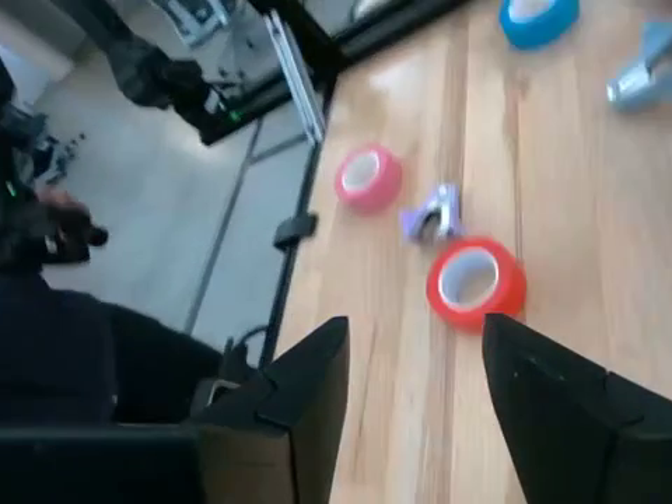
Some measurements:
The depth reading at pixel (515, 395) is 8.4 cm.
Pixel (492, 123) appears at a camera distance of 36.8 cm.
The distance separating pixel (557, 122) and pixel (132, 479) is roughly 35.7 cm.
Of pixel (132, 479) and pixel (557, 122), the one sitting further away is pixel (557, 122).
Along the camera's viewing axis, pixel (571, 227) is 27.9 cm out.
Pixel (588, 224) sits 27.3 cm from the camera.
